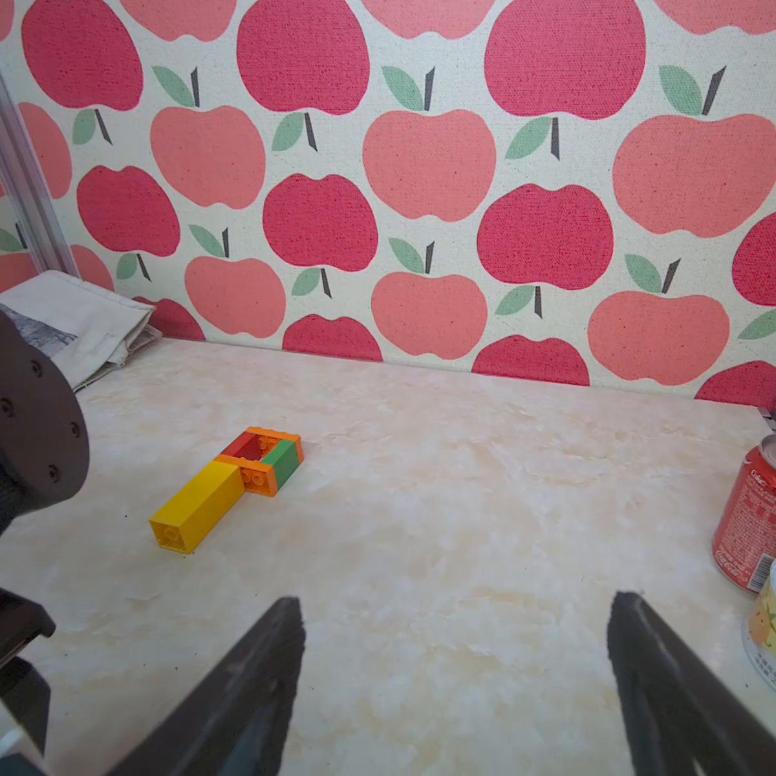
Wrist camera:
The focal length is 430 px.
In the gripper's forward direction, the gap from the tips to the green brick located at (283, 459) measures 30.8 centimetres.
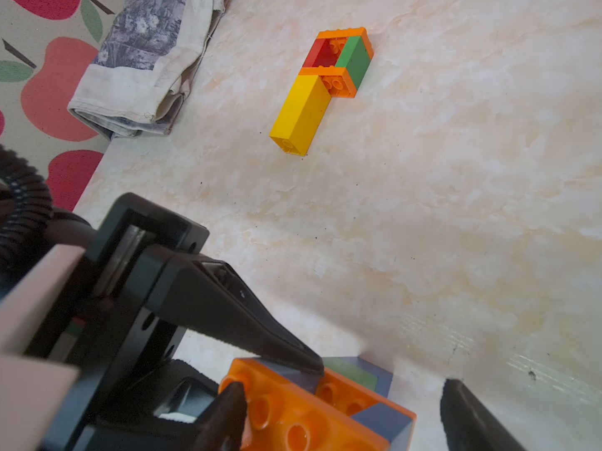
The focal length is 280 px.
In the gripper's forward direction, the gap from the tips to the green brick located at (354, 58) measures 28.9 centimetres.
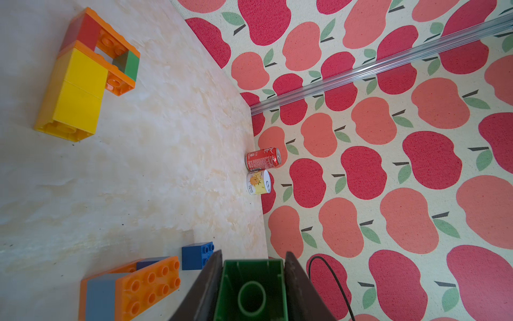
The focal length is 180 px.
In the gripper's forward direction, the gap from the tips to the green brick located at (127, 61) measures 19.8 centimetres.
